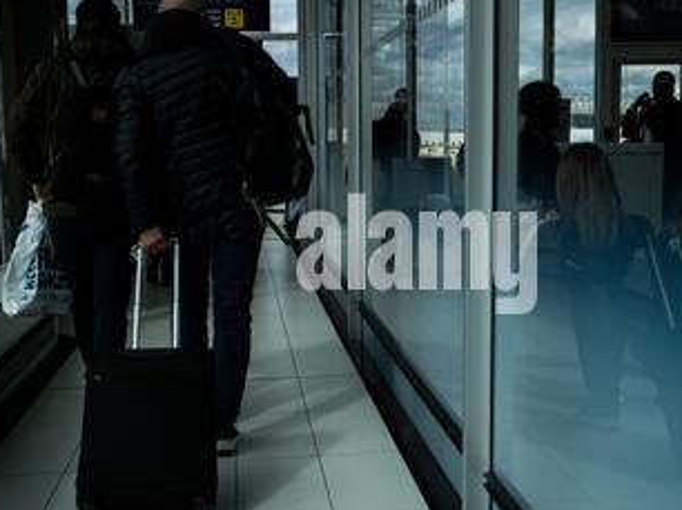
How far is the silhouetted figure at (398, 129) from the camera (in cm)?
509.4
